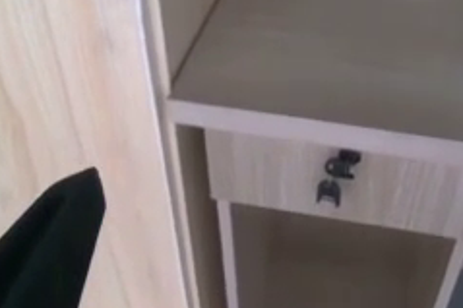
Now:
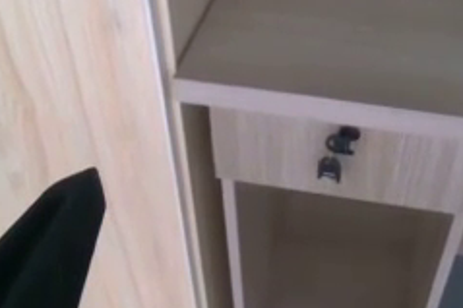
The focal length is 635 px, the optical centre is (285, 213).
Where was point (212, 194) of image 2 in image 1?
[207, 215]
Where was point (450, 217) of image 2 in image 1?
[452, 242]
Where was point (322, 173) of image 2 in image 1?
[321, 196]
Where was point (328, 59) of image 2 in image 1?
[328, 79]
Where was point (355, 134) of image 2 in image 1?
[355, 158]
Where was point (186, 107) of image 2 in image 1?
[181, 128]
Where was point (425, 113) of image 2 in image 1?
[428, 137]
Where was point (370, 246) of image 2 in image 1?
[370, 261]
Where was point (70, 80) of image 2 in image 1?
[61, 99]
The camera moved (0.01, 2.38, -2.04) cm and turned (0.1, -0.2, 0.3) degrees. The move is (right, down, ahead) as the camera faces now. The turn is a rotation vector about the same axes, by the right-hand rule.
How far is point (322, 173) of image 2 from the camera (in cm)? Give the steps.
Same point in image 1: (321, 196)
Lens distortion: small
With the camera's turn undone = (321, 196) rotated by (-0.1, 0.2, -0.3) degrees = (323, 197)
Shift in y = 197 - 173 = 24 px
Pixels from centre = 197 - 213 = -16 px
Depth = (focal length * move down - pixels from centre * move ahead) / shift = (635 * 2.38 - (-16) * (-2.04)) / 24 = (1511.3 - 32.64) / 24 = 1478.66 / 24 = 61.6 cm
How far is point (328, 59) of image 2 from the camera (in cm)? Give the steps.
Same point in image 1: (328, 79)
Lens distortion: small
With the camera's turn undone = (328, 79) rotated by (-0.1, 0.2, -0.3) degrees = (330, 80)
Shift in y = 80 - 59 = 21 px
Pixels from centre = 80 - 213 = -133 px
Depth = (focal length * move down - pixels from centre * move ahead) / shift = (635 * 2.38 - (-133) * (-2.04)) / 21 = (1511.3 - 271.32) / 21 = 1239.98 / 21 = 59.0 cm
